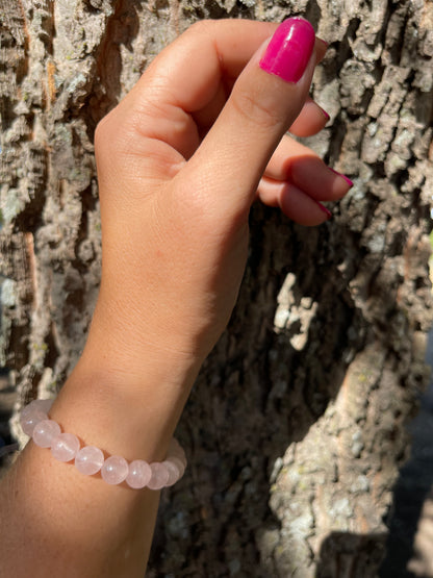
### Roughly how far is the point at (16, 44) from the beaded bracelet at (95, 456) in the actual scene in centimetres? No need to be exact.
18 cm

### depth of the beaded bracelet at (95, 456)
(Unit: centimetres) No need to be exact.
26 cm

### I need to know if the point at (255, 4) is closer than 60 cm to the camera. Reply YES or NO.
YES

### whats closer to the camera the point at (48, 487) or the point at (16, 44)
The point at (48, 487)

